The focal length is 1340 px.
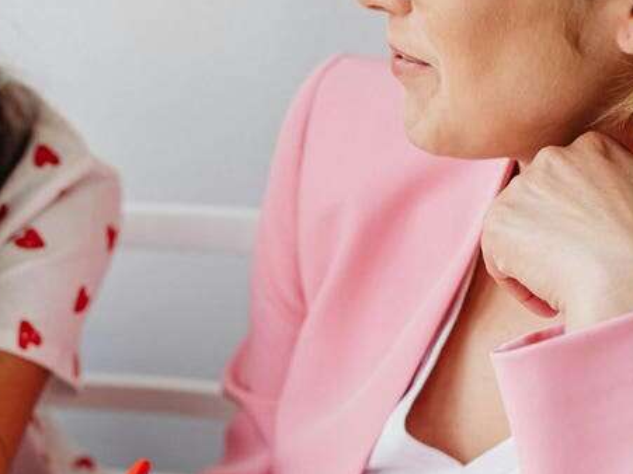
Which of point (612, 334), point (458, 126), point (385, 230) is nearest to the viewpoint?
point (612, 334)

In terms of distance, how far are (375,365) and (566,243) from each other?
11.8 inches

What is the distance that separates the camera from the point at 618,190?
31.7 inches

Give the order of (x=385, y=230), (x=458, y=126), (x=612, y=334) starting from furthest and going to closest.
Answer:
(x=385, y=230), (x=458, y=126), (x=612, y=334)

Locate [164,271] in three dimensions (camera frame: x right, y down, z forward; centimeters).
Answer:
(-19, 4, 166)

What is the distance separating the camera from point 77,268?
1.18 meters

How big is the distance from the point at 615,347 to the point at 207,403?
2.55 ft

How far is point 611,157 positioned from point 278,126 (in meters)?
0.75

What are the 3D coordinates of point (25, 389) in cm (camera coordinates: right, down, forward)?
(-25, 13, 112)

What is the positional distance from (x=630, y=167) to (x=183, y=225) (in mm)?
677

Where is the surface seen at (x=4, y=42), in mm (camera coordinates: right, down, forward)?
(-365, -228, 1558)

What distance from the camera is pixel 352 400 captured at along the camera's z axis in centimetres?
104

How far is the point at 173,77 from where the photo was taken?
1.55 m

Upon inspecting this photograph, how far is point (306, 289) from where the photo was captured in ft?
3.72

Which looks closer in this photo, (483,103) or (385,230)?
(483,103)

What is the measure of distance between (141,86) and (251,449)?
544mm

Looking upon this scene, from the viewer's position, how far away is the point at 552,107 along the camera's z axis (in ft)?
2.83

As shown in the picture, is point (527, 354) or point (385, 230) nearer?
point (527, 354)

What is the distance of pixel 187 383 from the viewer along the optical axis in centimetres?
147

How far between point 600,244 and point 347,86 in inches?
16.4

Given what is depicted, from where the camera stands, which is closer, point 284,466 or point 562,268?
point 562,268

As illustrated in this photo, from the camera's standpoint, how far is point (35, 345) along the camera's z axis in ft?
3.69

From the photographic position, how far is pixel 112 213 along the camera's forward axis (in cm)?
123
